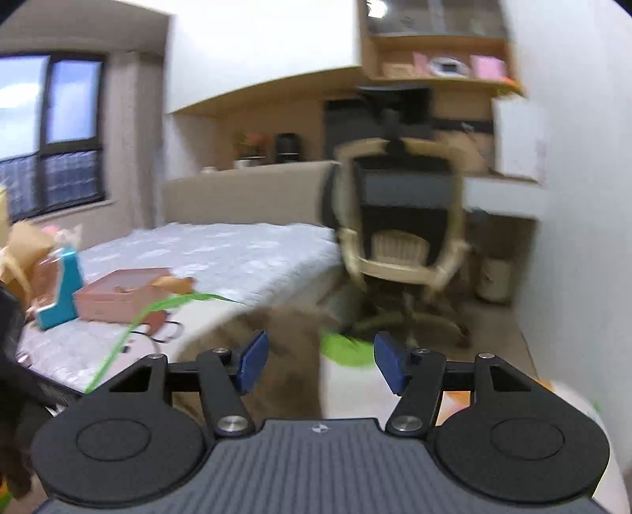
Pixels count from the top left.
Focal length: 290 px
Find the real distance, not the image one, between pixel column 486, row 278 and pixel column 95, row 289. Measure in cm. Tell me briefly.
Answer: ~184.6 cm
Tell me the distance from the camera to pixel column 493, row 236. Measure in cm. Answer in a sentence.
Answer: It's about 156.5 cm away.
Relative to pixel column 95, row 289, how far back does pixel column 259, row 271 sit (cm)? Tell me briefly.
Answer: 25.2 cm.
Determine whether pixel column 166, row 318 or pixel column 486, row 278 is closer to the camera. Answer in a sentence.
Answer: Pixel column 166, row 318 is closest.
